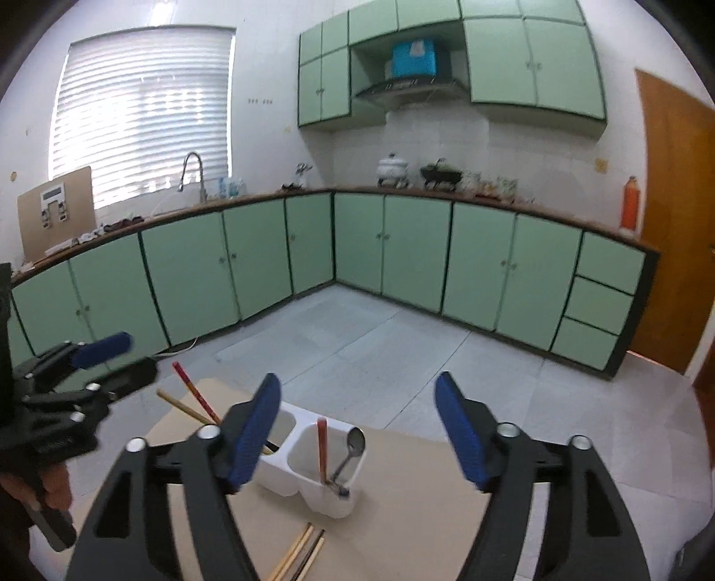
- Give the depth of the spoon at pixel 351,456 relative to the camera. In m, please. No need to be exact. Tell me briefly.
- From the viewpoint of this photo, the spoon at pixel 351,456 is 0.24 m away.
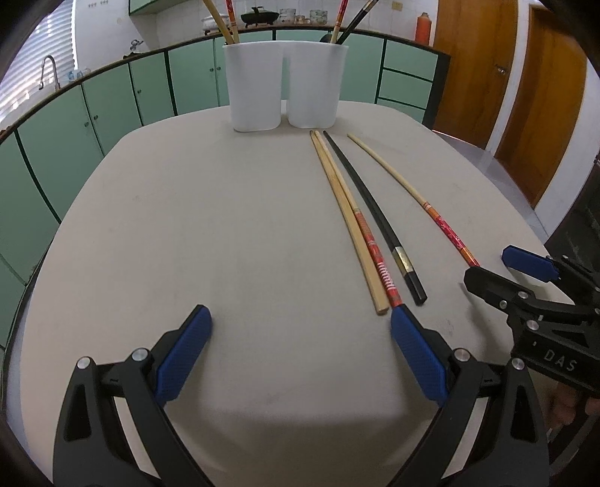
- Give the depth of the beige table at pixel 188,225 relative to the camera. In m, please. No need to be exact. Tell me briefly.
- From the viewpoint of this photo, the beige table at pixel 188,225 is 0.16 m away.
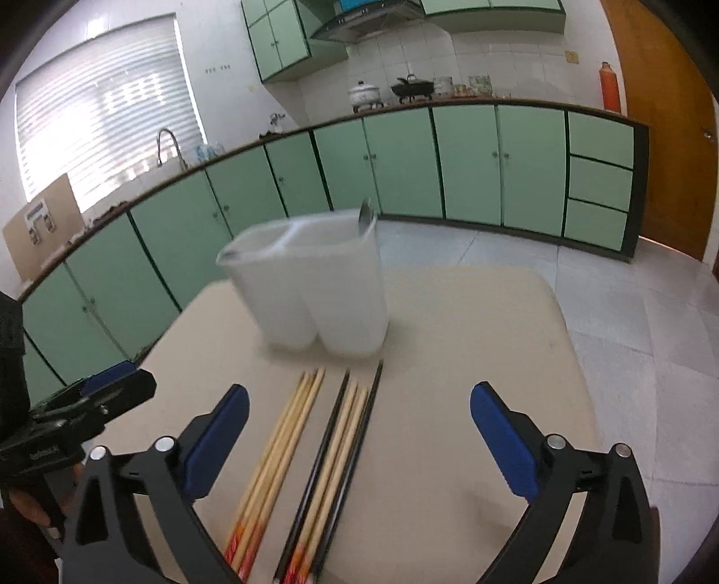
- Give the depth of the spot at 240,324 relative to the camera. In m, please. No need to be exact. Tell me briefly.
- From the viewpoint of this photo, the spot at 240,324 is 0.36 m away.
